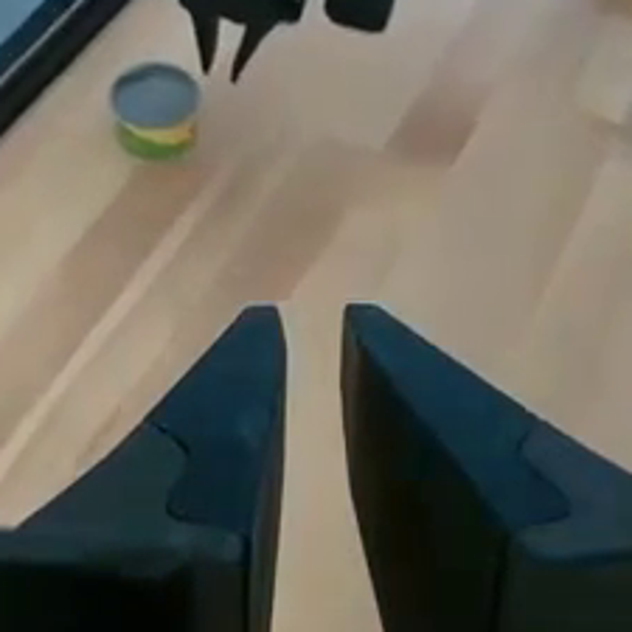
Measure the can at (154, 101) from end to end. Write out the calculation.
Real size: about 7.2 cm
Endpoints: (154, 63), (154, 158)
Apparent size = 158 - 63 = 95 px
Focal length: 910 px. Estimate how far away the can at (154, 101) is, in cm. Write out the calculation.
Distance = focal length * real size / apparent size = 910 * 7.2 / 95 = 69.0 cm
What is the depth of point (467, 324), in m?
0.583
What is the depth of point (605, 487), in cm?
6.4
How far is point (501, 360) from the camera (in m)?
0.569
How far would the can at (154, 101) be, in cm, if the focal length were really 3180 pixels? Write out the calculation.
Distance = focal length * real size / apparent size = 3180 * 7.2 / 95 = 241.0 cm
